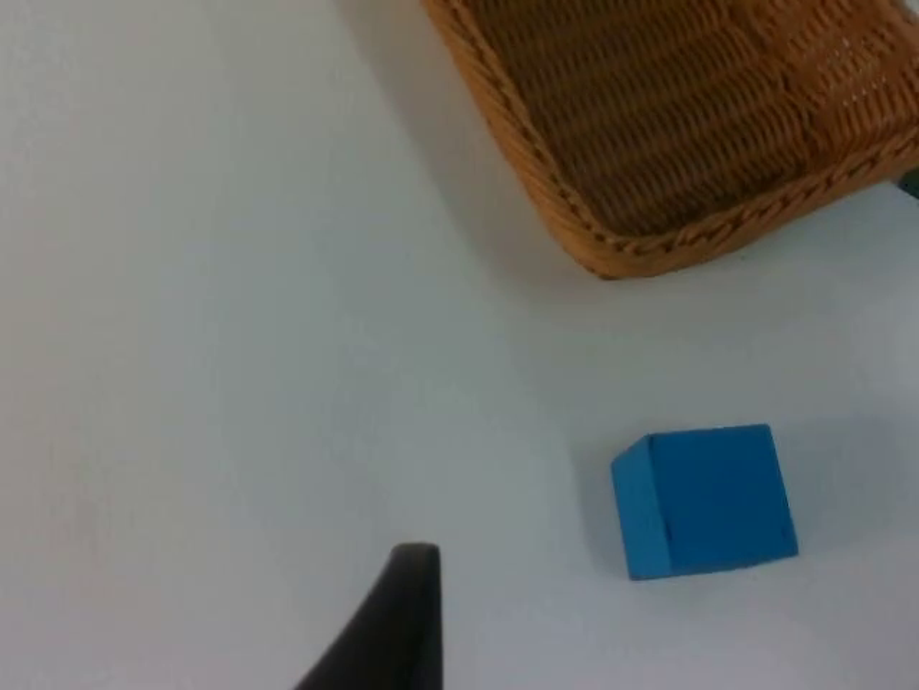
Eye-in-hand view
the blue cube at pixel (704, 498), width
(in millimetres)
~64 millimetres

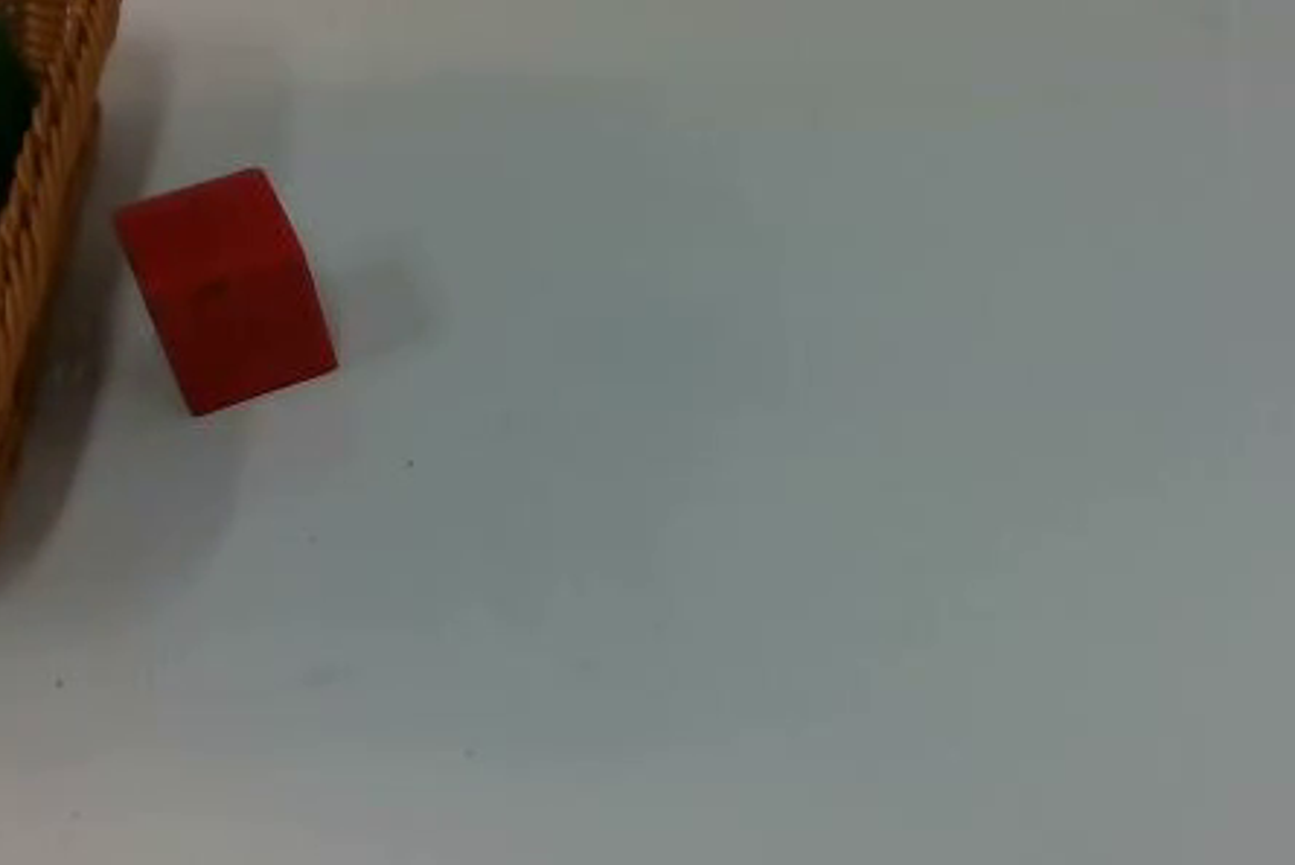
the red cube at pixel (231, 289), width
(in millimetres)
~49 millimetres

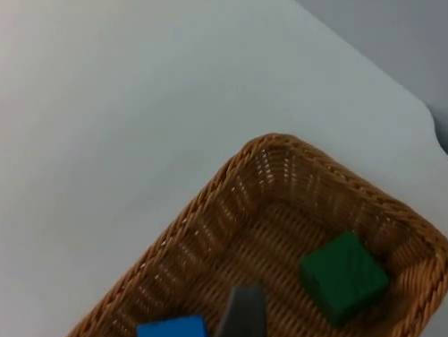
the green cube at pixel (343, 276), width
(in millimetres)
~61 millimetres

